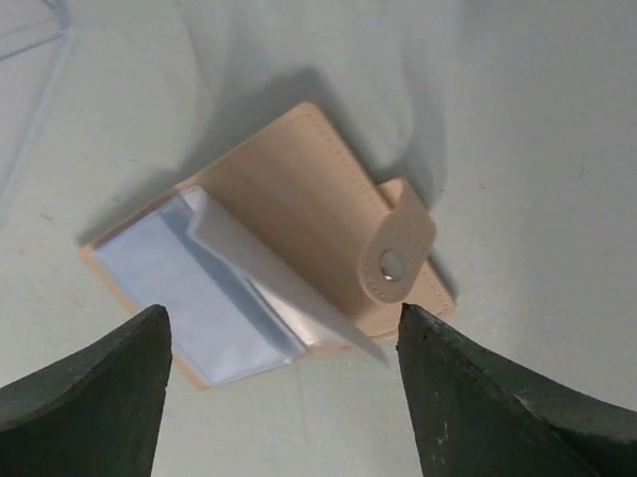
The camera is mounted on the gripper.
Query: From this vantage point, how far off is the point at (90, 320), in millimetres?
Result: 296 millimetres
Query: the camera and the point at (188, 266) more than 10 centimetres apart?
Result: Yes
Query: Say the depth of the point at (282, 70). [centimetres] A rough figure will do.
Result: 18 centimetres
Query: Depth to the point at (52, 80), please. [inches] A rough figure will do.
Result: 8 inches
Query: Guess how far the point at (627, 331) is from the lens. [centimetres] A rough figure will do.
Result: 20 centimetres
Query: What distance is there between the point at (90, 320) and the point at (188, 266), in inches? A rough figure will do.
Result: 4 inches
